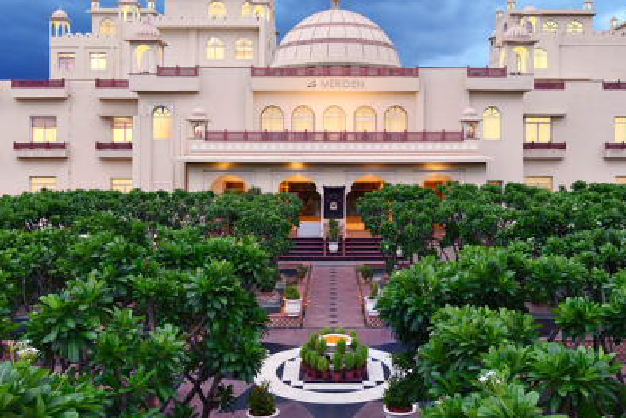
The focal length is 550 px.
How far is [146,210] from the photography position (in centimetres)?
2156

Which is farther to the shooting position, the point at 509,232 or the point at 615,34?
the point at 615,34

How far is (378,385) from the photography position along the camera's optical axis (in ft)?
42.8

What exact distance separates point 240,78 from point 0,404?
30.4 meters

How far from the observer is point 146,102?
31.1 m

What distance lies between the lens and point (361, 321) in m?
17.9

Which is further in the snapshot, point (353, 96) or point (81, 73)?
point (81, 73)

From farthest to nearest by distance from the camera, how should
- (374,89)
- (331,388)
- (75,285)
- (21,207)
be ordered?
(374,89) → (21,207) → (331,388) → (75,285)

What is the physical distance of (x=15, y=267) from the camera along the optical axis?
31.5ft

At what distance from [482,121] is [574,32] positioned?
1296 centimetres

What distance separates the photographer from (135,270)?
7.89 meters

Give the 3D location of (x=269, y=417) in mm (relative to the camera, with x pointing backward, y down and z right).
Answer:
(-10021, 3612, -758)

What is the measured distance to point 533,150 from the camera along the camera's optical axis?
32.4 metres

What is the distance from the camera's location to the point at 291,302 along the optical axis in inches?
712

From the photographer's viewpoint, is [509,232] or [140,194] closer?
[509,232]

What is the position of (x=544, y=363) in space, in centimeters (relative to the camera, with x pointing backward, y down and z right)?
(-467, 127, 194)

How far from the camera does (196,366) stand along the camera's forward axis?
7780 millimetres

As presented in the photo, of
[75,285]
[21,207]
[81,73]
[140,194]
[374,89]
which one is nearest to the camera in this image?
[75,285]

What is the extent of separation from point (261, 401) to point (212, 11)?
1285 inches

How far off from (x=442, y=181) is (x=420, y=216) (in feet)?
43.9

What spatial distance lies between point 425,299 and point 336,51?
29.1 m

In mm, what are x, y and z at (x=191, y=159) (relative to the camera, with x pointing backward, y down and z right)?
(-28791, -2670, -6385)

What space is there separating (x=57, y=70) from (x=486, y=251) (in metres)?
37.3
